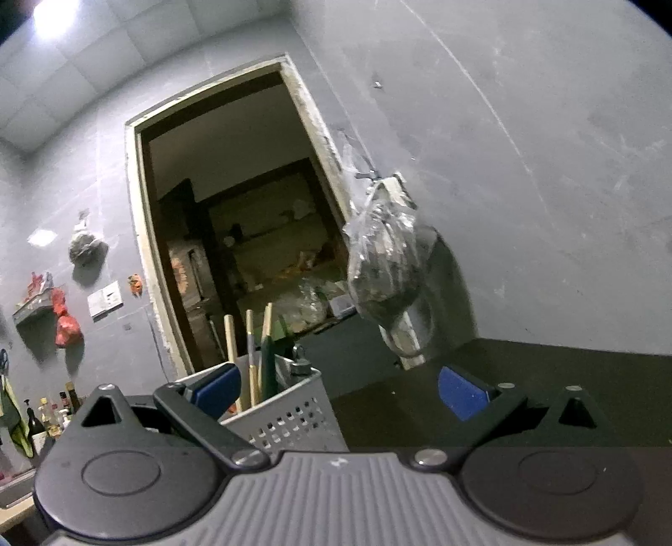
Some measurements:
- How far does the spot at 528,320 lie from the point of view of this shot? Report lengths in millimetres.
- 468 mm
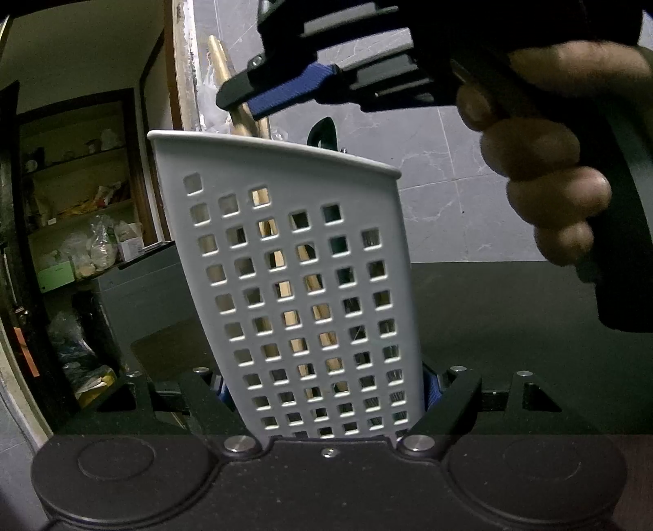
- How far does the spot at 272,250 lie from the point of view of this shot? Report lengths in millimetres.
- 90 mm
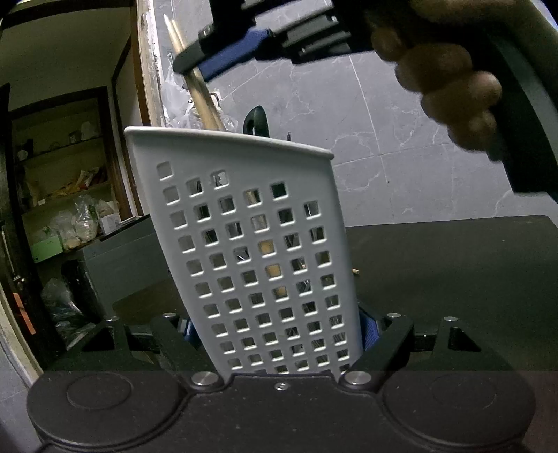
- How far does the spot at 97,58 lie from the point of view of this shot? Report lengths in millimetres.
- 1217 mm
